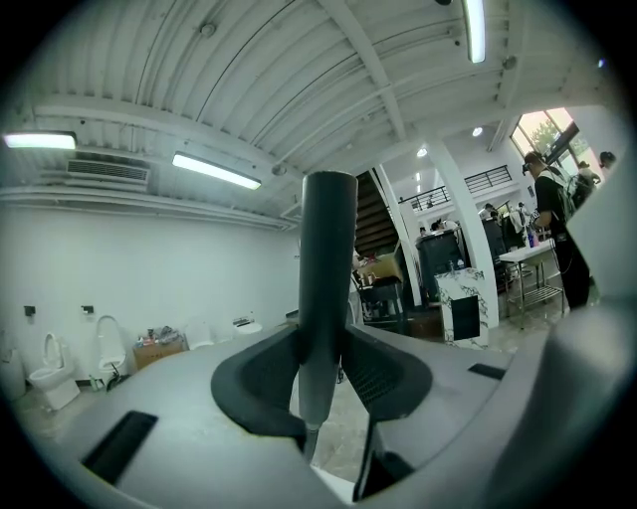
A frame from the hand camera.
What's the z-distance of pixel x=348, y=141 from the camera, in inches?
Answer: about 111.0 inches
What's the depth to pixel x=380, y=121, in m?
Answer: about 2.331 meters
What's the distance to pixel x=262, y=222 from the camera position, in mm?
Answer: about 4424 millimeters
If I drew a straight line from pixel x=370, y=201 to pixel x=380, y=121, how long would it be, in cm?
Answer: about 218.2 centimeters
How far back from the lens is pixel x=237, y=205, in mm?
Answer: about 3968 millimeters
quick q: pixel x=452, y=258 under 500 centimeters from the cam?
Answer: yep
